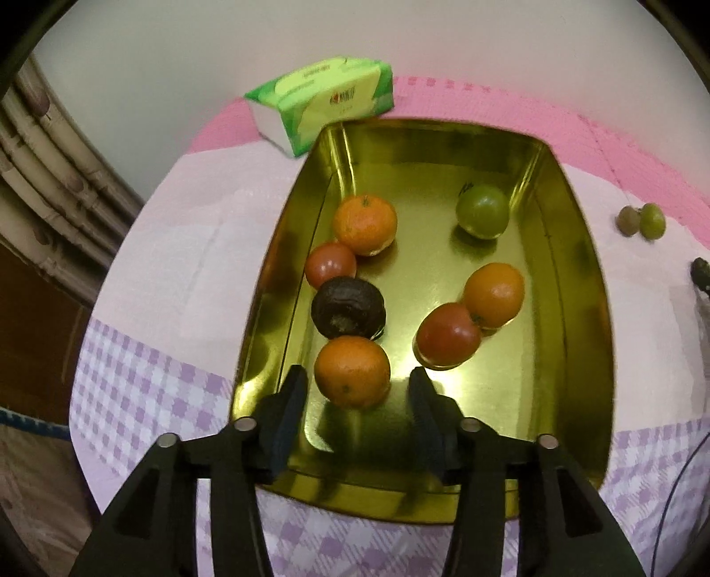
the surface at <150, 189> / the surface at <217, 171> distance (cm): 71.4
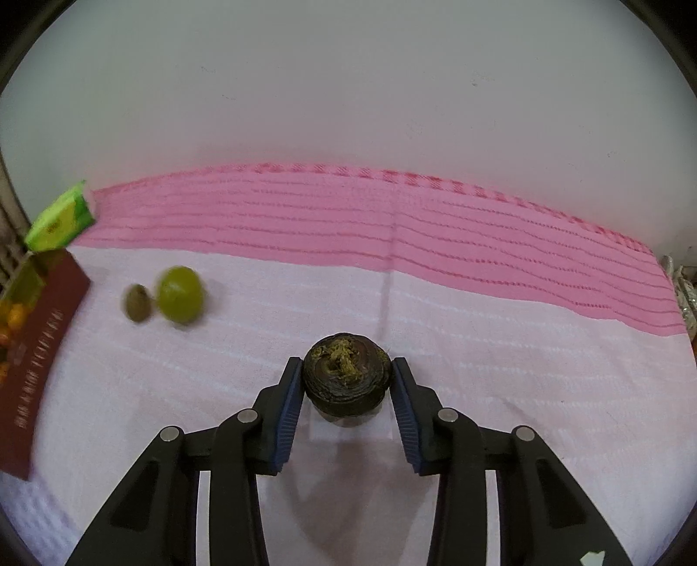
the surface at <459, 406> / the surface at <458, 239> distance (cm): 13.6
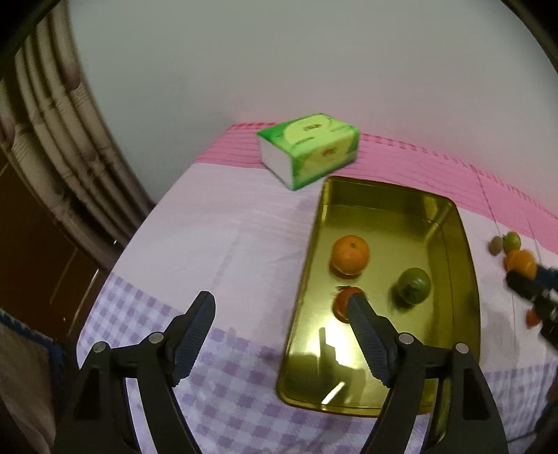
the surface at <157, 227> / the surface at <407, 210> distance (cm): 35.0
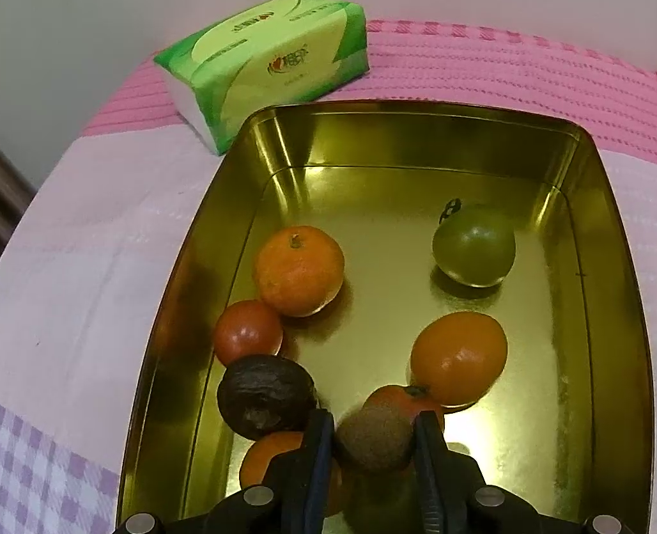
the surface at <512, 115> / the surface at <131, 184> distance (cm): 25.0
